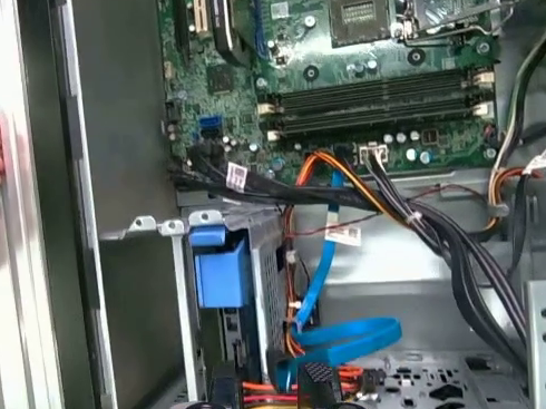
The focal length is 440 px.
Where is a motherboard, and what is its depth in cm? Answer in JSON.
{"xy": [350, 47], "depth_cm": 32.7}
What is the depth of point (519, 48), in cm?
30.5
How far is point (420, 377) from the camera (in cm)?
32.2
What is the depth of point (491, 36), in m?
0.30
